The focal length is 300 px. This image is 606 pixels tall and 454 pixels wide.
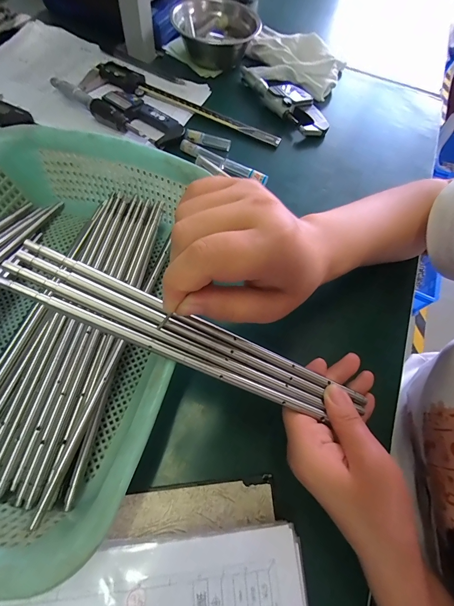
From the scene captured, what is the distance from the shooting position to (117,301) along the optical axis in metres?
0.179

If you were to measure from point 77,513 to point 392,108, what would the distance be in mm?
611

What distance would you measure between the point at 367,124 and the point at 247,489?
0.498 metres

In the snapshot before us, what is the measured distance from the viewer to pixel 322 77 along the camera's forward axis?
0.435m

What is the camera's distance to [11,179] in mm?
276

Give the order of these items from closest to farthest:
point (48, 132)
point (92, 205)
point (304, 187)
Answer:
point (48, 132) < point (92, 205) < point (304, 187)

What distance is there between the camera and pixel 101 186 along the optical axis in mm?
298

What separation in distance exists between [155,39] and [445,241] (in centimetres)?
47.4

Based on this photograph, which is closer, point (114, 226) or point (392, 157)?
point (114, 226)

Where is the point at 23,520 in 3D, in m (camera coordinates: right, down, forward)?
(-0.123, 0.132, 0.181)

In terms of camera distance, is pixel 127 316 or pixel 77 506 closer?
pixel 127 316

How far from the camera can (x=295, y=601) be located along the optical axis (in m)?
0.175

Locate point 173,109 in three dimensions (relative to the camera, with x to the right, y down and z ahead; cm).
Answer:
(-7.1, -25.8, 39.9)

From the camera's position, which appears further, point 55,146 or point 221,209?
point 55,146

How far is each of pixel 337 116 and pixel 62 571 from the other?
0.567m

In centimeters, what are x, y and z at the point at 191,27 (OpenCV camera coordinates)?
(-5.1, -40.0, 43.4)

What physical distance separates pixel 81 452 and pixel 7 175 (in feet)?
0.819

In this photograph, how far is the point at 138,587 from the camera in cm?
17.2

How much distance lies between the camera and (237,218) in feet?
0.476

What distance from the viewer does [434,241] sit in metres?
0.230

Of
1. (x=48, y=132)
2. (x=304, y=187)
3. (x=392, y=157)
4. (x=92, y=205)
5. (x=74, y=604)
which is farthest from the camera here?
(x=392, y=157)

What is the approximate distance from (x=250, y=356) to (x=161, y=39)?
511 mm

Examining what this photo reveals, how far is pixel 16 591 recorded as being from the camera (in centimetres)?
13.6
